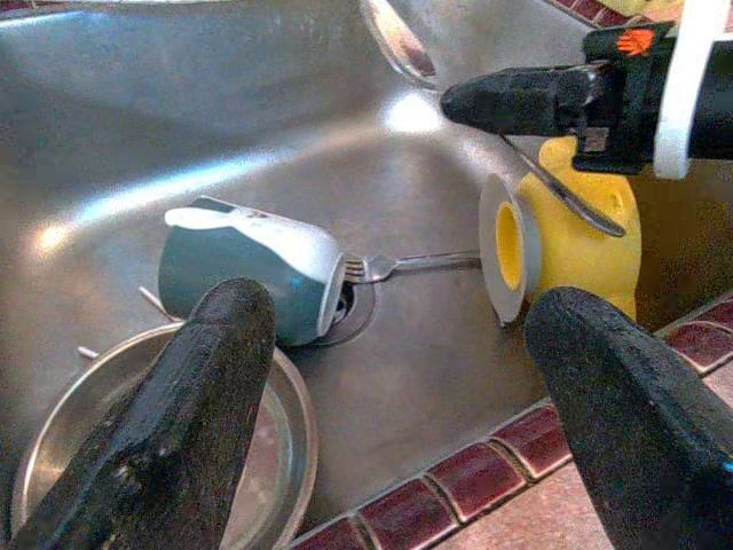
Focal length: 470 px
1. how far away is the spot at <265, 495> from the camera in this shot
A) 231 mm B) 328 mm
A
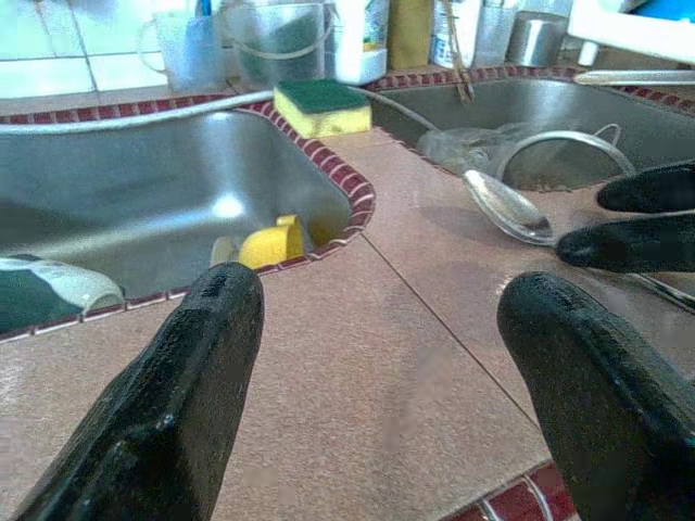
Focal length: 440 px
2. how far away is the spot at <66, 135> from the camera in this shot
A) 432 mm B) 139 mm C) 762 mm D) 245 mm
A
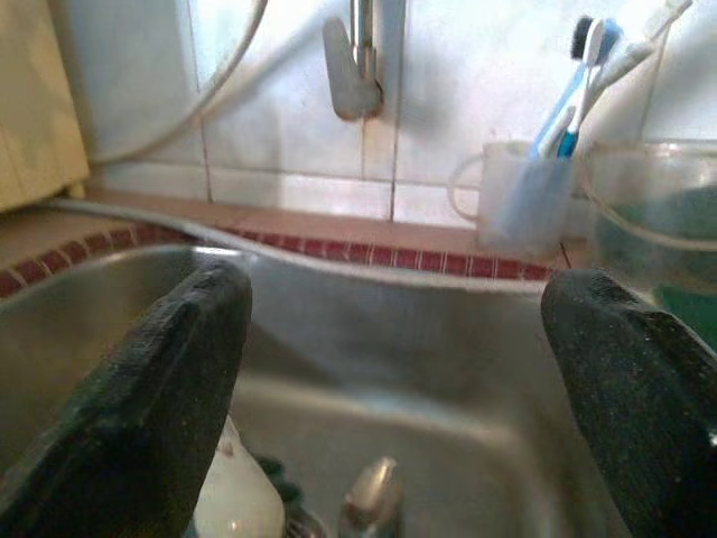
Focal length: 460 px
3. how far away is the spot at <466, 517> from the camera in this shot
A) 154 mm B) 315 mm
B
